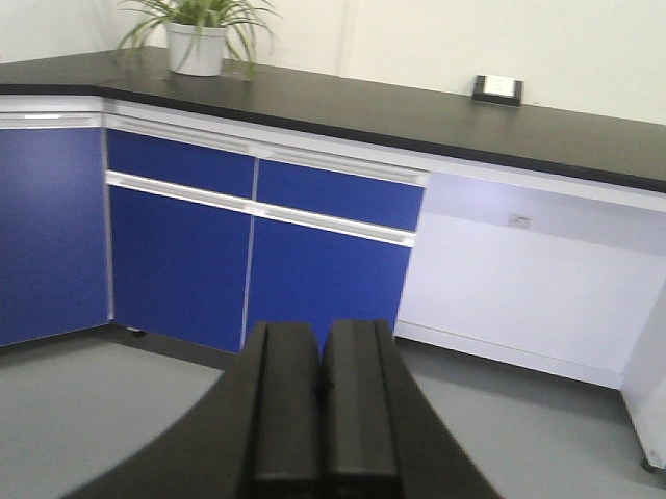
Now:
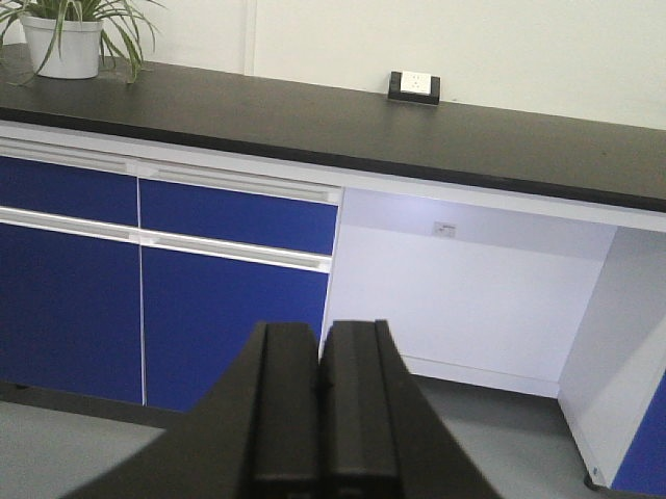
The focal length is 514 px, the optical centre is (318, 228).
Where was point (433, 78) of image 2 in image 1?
[516, 82]
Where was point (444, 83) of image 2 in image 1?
[526, 88]
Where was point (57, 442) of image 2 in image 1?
[170, 380]
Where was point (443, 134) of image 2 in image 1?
[524, 131]
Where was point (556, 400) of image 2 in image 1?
[618, 391]
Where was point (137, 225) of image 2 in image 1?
[252, 198]
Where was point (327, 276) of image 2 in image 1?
[410, 250]
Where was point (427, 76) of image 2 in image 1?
[510, 80]
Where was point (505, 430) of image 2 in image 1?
[567, 414]
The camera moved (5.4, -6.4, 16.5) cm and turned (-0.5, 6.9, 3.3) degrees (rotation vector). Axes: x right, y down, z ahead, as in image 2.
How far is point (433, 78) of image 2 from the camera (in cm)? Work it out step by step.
Match in image 1: (516, 82)
Lens distortion: small
With the camera's turn undone = (516, 82) rotated by (0.5, -6.9, -3.3) degrees = (440, 74)
Parallax in x = 440 − 433 = 7 px, too small to triangulate
Estimated depth ≈ 150.7 cm
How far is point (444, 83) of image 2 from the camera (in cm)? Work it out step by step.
Match in image 1: (526, 88)
Lens distortion: small
With the camera's turn undone = (526, 88) rotated by (0.5, -6.9, -3.3) degrees = (449, 79)
Parallax in x = 449 − 444 = 5 px, too small to triangulate
Estimated depth ≈ 153.1 cm
